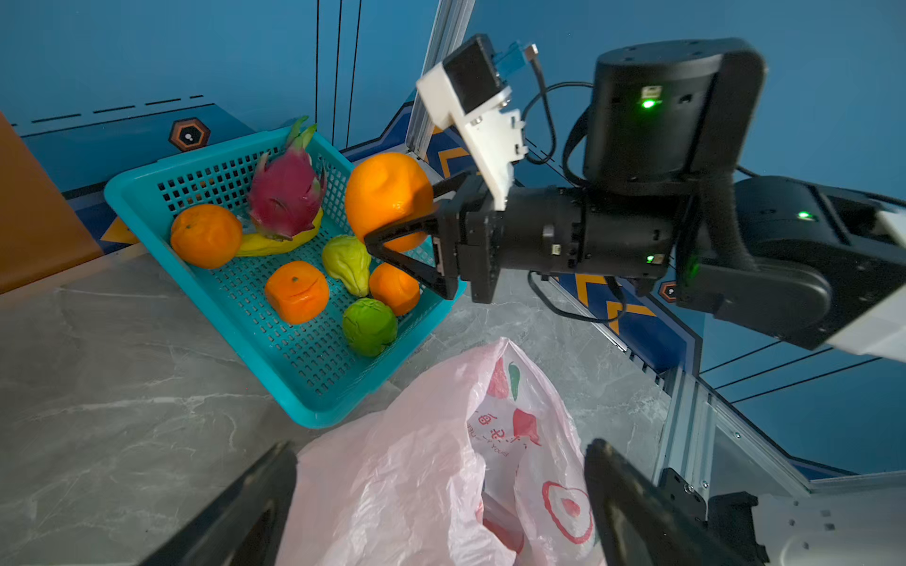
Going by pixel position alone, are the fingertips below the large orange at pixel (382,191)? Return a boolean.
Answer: True
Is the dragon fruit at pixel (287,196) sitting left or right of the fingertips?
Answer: left
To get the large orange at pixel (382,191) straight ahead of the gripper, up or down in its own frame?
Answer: up
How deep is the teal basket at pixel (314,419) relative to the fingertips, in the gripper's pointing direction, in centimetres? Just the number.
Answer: 14.5
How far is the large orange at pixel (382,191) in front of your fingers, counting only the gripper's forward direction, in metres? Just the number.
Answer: 0.175
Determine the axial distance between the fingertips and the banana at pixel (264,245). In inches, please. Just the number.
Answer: 14.1
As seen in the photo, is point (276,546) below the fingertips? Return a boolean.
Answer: True
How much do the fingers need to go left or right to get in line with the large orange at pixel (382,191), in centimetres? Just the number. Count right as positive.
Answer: -4.1
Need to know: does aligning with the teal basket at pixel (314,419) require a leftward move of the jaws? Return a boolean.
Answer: True
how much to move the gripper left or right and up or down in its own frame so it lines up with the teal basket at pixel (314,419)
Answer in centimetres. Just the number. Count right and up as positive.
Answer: (-11.3, -15.0)
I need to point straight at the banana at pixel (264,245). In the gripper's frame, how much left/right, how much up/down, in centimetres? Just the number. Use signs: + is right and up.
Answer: (-24.3, -7.5)
